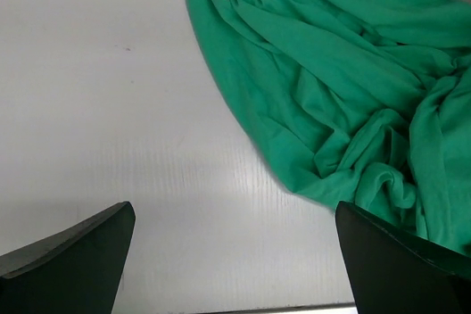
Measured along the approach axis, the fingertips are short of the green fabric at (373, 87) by 0.186 meters.
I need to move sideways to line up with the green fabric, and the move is 0.129 meters to the right.
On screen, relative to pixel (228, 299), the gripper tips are higher.
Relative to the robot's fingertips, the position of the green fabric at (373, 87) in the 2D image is higher.
